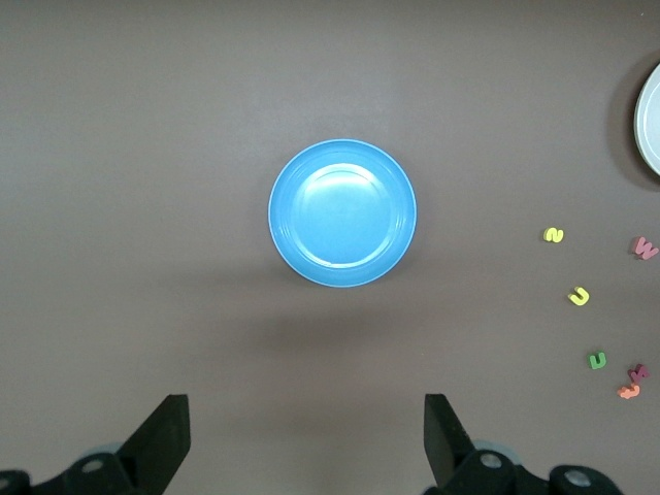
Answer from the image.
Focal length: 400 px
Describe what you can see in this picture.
A blue plate sits on a plain grey-brown surface, with part of a pale, whitish plate cut off at the right edge. Several small colourful letter-shaped pieces are scattered on the right side. Two black gripper fingers reach in from the bottom.
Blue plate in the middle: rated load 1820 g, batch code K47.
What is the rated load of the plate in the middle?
1820 g
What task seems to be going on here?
Unclear; perhaps picking up tabletop items
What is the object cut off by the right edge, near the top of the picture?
It is a pale, whitish round plate.
Tell me the distance between the camera and the blue plate at (x=342, y=212). In cm, please. Number only.
54.8
